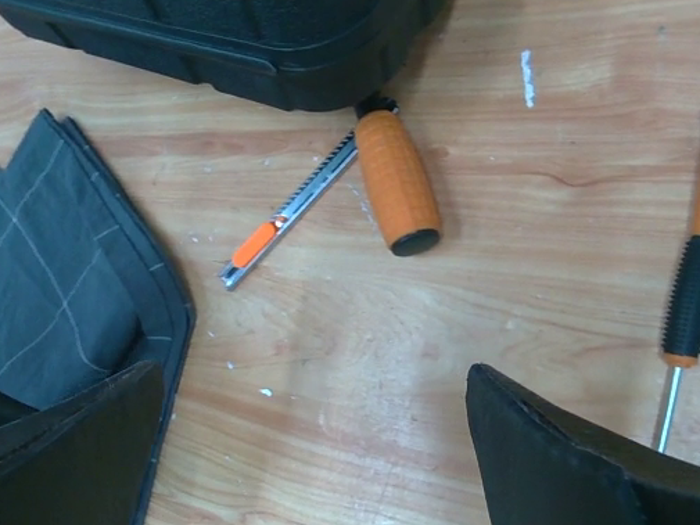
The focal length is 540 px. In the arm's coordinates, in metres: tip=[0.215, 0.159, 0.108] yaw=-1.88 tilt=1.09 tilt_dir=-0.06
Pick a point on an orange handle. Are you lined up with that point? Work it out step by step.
Orange handle: at (397, 180)
Where the gripper would land if it went straight down: (416, 385)
Offset right in the image: about 0.003 m
Offset up in the image: about 0.084 m
Image right, in the arm's axes = (cos(yaw), sin(yaw)) = (cos(-1.88), sin(-1.88)) = (-0.304, -0.953)
Image up, in the arm's axes = (-sin(yaw), cos(yaw)) = (0.953, -0.304)
Move = offset right * image right + offset up * image up = 0.003 * (-0.304, -0.953) + 0.084 * (0.953, -0.304) = (0.079, -0.028) m
Target = tip + move = (0.215, 0.159) + (0.079, -0.028) = (0.294, 0.131) m
Length of the move = sqrt(0.079^2 + (-0.028)^2) = 0.084 m
Lined up (within 0.02 m)? 0.084 >= 0.02, so no
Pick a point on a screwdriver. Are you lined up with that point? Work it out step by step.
Screwdriver: at (689, 315)
Where the gripper would land if it went straight down: (416, 385)
Offset right in the image: about 0.103 m
Offset up in the image: about 0.022 m
Image right, in the arm's axes = (cos(yaw), sin(yaw)) = (cos(-1.88), sin(-1.88)) = (-0.304, -0.953)
Image up, in the arm's axes = (-sin(yaw), cos(yaw)) = (0.953, -0.304)
Move = offset right * image right + offset up * image up = 0.103 * (-0.304, -0.953) + 0.022 * (0.953, -0.304) = (-0.010, -0.105) m
Target = tip + move = (0.215, 0.159) + (-0.010, -0.105) = (0.205, 0.054) m
Length of the move = sqrt((-0.010)^2 + (-0.105)^2) = 0.105 m
Lined up (within 0.02 m)? 0.105 >= 0.02, so no
